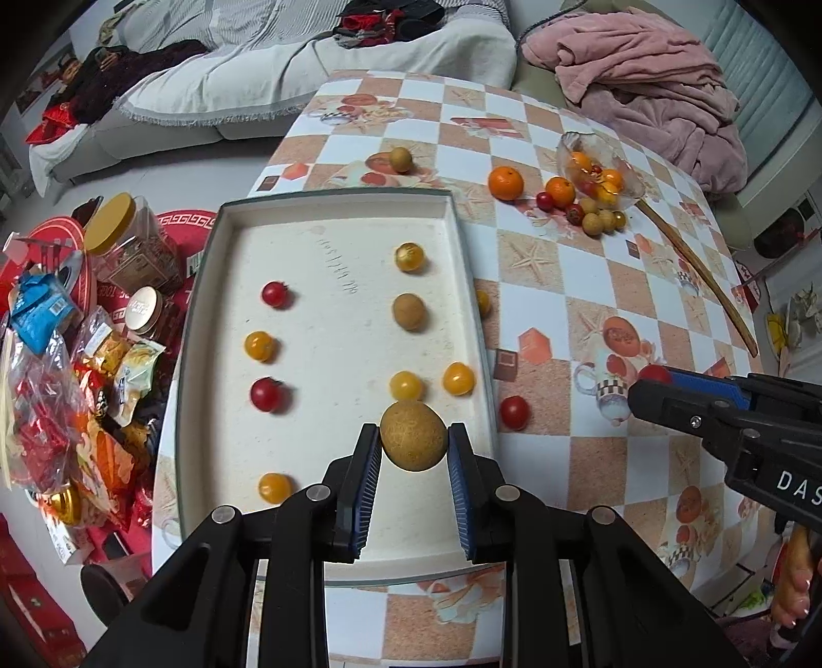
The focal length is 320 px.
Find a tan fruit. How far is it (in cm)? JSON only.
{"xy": [412, 432], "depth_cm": 10.8}
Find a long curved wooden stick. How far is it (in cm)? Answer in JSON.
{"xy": [672, 237], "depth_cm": 32.4}
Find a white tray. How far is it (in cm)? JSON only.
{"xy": [323, 242], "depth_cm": 25.6}
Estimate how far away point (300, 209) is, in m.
0.251
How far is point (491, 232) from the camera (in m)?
0.284
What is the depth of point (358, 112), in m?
0.339
